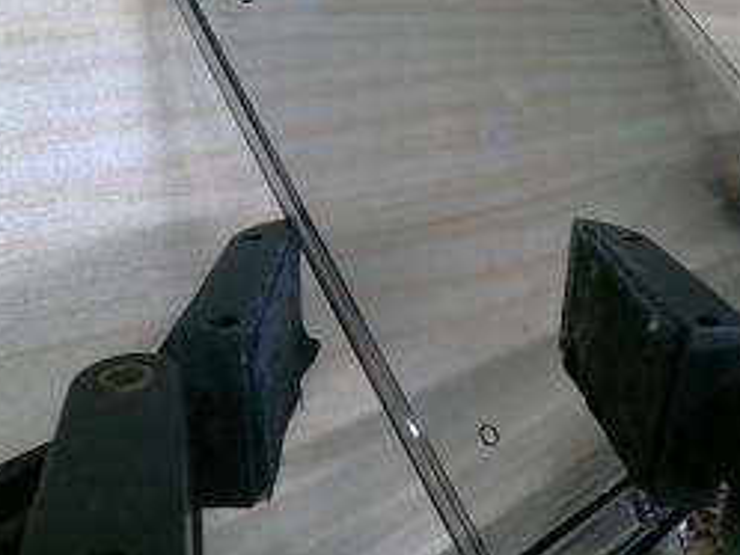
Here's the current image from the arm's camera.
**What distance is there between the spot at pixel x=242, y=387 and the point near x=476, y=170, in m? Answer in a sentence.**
It's about 0.100 metres.

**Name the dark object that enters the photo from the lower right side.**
A gripper finger

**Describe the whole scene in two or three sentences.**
Two black gripper fingers with worn dark pads reach in from the left and right over a pale surface with wood-like grain. Between them, a long, shiny, transparent edge or strip runs diagonally from the upper left to the bottom. More clear, glossy edges are visible at the lower right, and the lighting is fairly dim.

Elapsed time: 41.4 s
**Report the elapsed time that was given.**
41.4 s

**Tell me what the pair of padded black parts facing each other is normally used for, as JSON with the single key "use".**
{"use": "grasping and holding objects"}

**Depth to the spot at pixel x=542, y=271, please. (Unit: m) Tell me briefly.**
0.161 metres, roughly.

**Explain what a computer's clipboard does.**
It temporarily stores copied or cut data so that it can be pasted elsewhere.

